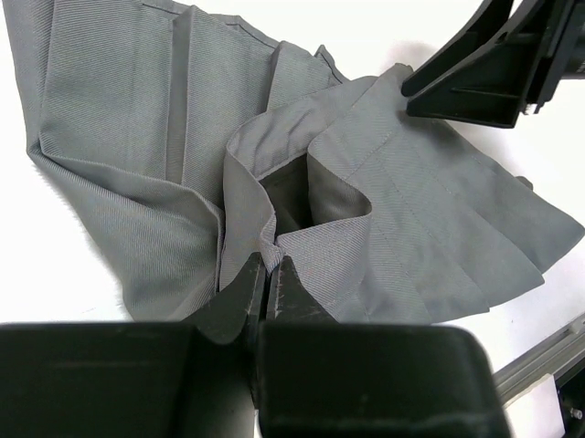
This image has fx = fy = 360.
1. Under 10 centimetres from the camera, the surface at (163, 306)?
No
